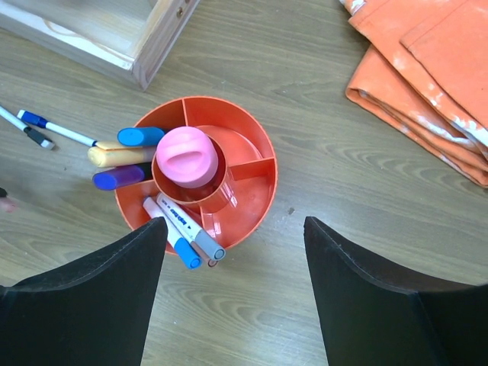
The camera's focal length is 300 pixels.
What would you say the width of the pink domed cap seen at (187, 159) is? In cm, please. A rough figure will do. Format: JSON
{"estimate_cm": 5}

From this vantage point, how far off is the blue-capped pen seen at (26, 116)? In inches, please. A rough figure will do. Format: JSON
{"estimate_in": 15}

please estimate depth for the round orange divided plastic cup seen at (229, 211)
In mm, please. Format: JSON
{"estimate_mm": 331}

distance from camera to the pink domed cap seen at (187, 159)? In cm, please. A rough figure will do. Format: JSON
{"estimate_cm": 21}

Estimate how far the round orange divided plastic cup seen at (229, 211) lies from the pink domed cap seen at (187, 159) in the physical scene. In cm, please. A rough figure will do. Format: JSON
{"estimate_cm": 13}

